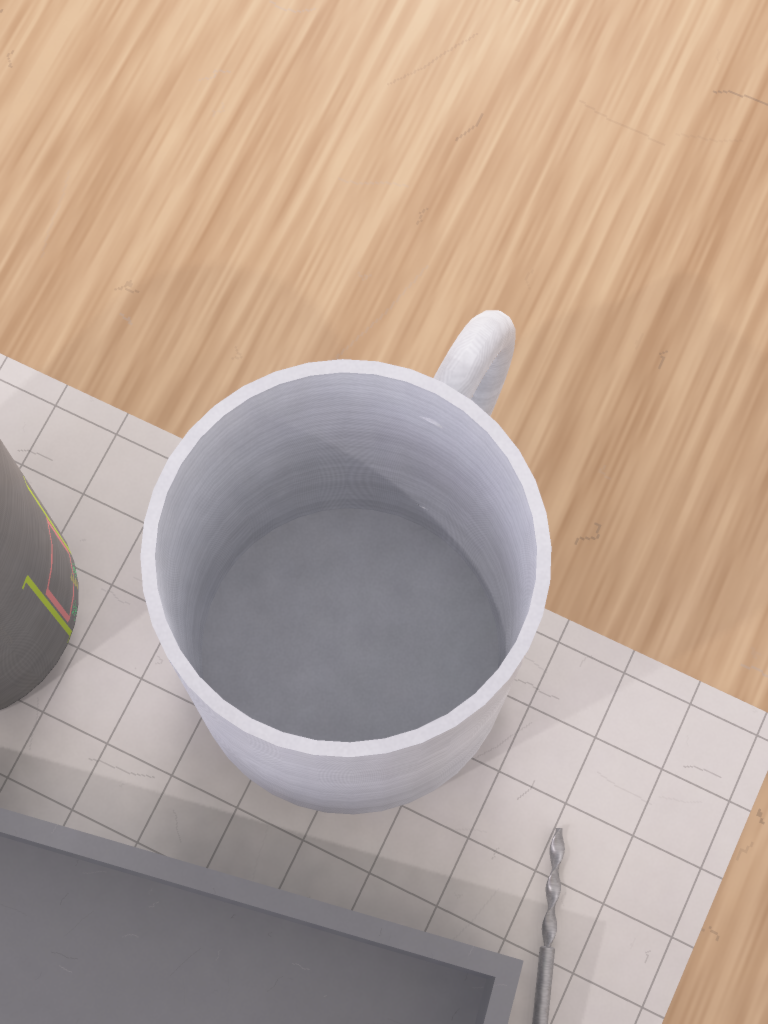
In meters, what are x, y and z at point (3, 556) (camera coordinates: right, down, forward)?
(-0.083, 0.010, 0.372)

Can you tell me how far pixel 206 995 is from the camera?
43.3 centimetres

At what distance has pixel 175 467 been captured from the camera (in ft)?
1.181

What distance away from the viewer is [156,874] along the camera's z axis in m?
0.410

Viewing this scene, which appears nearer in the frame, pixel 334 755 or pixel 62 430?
pixel 334 755

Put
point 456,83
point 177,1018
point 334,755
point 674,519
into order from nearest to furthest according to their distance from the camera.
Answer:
point 334,755
point 177,1018
point 674,519
point 456,83

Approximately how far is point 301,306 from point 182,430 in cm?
5.0

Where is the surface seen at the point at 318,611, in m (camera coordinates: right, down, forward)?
(-0.018, 0.027, 0.459)

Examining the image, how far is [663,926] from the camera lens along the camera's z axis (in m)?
0.441

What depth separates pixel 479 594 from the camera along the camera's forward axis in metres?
0.461

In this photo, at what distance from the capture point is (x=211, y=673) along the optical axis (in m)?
0.454

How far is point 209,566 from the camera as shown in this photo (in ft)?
1.431

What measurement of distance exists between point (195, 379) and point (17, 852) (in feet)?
0.453

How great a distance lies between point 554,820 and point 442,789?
3.0cm

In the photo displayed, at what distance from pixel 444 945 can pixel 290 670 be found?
8.7cm

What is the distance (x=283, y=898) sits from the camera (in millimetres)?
408

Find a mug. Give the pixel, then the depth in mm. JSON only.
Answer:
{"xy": [351, 572], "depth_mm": 462}

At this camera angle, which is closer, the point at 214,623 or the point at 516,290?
the point at 214,623
